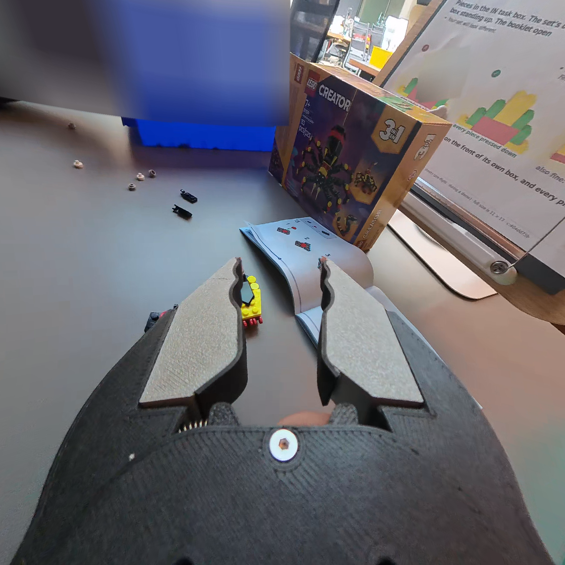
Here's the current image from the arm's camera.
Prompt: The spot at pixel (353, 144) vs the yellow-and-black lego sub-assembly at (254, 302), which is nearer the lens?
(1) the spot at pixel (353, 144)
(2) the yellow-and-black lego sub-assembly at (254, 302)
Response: (2)

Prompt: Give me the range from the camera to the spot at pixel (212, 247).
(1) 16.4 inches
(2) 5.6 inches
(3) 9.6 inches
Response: (3)

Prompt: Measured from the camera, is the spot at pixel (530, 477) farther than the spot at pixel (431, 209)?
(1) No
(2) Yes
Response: (1)

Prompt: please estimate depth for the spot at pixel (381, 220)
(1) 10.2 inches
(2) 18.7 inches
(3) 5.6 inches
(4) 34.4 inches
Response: (1)

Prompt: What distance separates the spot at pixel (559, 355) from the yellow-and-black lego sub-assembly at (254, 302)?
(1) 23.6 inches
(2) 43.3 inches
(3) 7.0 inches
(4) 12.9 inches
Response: (4)

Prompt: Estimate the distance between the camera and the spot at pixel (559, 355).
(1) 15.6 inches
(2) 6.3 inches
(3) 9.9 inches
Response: (3)

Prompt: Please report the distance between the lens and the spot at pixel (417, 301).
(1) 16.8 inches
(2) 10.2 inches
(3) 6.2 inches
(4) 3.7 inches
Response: (2)

